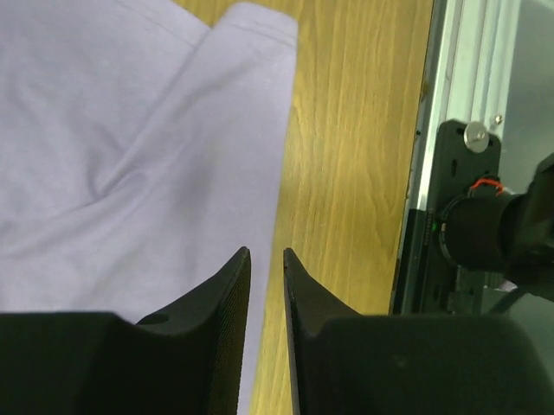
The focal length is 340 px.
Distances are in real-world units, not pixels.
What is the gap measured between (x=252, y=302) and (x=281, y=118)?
137mm

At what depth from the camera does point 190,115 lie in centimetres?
23.0

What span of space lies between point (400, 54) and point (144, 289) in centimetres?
27.9

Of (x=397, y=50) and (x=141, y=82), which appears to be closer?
(x=141, y=82)

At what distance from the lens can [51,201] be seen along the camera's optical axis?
0.20 meters

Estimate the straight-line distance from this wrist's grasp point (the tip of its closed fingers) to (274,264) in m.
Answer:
0.10

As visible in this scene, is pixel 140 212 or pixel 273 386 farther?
pixel 273 386

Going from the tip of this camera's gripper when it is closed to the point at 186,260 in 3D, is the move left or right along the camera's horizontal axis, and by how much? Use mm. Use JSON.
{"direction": "left", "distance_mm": 56}

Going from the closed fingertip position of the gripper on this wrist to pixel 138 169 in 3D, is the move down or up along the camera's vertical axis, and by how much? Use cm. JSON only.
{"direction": "up", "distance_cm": 4.6}

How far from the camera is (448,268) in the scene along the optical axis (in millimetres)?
295

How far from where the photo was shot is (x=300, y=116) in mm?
259

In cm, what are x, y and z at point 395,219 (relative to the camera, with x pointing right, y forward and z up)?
(9.8, 28.7, -0.6)

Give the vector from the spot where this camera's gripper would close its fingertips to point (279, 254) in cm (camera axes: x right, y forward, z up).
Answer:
(0.6, 10.2, -1.3)

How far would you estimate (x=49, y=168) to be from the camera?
0.20 m

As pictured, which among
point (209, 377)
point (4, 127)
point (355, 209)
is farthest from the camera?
point (355, 209)

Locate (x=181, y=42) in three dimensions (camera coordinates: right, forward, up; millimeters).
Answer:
(-66, 228, 115)

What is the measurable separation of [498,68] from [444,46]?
66 mm

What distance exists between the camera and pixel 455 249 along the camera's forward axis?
27.8 centimetres

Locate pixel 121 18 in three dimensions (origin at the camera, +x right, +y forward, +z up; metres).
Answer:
(-0.101, 0.215, 0.124)

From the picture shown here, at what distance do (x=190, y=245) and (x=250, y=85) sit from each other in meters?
0.12

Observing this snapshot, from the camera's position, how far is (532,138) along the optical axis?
34.8 cm

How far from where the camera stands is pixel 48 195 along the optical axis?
0.655 ft

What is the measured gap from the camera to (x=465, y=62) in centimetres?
31.8

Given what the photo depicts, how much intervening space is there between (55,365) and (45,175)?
209 millimetres

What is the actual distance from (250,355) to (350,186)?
149 mm

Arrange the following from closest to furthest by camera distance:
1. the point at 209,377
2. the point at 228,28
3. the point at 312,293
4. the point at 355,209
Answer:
the point at 209,377 → the point at 312,293 → the point at 228,28 → the point at 355,209

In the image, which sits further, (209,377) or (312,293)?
(312,293)
